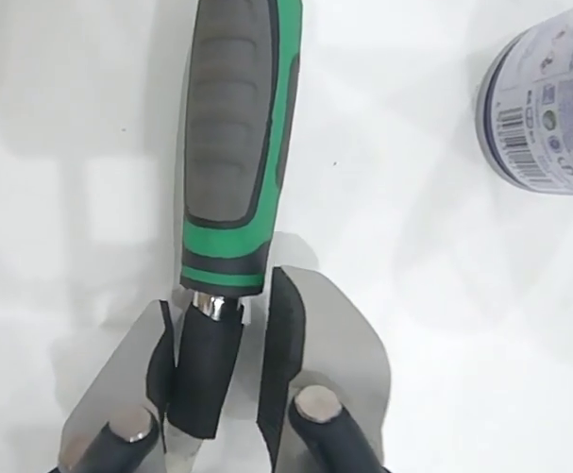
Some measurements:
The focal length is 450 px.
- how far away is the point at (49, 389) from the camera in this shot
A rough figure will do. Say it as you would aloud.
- one hundred twenty-nine millimetres
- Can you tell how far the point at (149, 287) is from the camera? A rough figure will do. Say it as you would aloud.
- one hundred twenty-nine millimetres
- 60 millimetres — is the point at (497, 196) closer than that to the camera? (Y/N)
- N
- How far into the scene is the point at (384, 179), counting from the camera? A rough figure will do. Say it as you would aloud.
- one hundred thirty-two millimetres
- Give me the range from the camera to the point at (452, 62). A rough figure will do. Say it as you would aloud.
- one hundred twenty-nine millimetres
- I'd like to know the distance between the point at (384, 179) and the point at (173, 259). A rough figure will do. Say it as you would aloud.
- sixty-three millimetres
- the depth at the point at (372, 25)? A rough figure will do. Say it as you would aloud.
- one hundred twenty-four millimetres
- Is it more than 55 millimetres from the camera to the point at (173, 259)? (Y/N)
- Y
